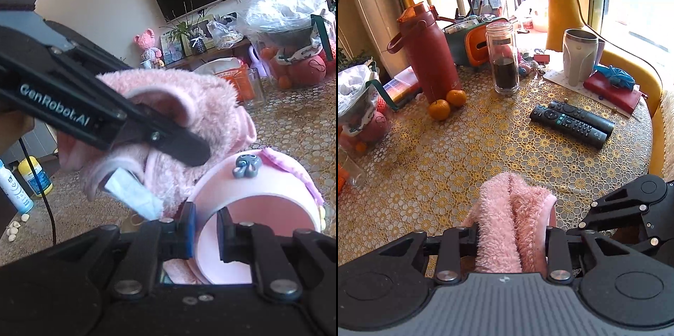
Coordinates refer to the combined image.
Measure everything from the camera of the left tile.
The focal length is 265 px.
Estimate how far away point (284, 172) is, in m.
0.154
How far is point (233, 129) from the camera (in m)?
0.146
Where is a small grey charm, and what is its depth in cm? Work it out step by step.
Location: (246, 166)
Endpoints: (235, 166), (260, 166)
Apparent size = 260 - 235 = 25 px
Physical size ≈ 1.5 cm
Depth = focal length × physical size / apparent size = 265 × 1.5 / 25 = 15.9 cm
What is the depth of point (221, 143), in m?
0.145
